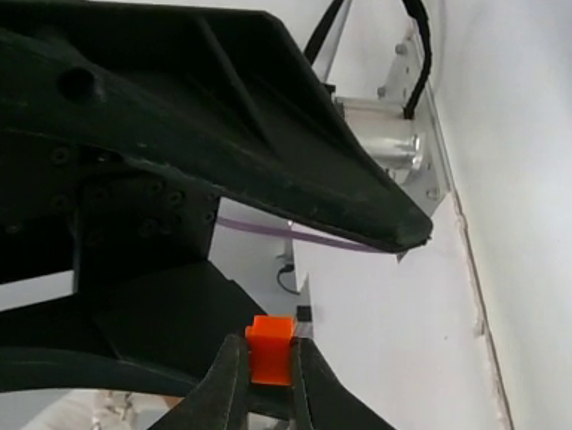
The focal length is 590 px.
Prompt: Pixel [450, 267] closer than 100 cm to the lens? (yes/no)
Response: yes

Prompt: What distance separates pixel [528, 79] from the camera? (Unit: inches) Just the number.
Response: 15.9

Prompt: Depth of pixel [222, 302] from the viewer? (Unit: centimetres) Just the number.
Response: 19.2

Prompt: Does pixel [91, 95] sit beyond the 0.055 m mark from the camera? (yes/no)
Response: yes

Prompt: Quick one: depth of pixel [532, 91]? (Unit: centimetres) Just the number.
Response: 39.6

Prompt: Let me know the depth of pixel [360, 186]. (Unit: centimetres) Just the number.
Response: 13.4

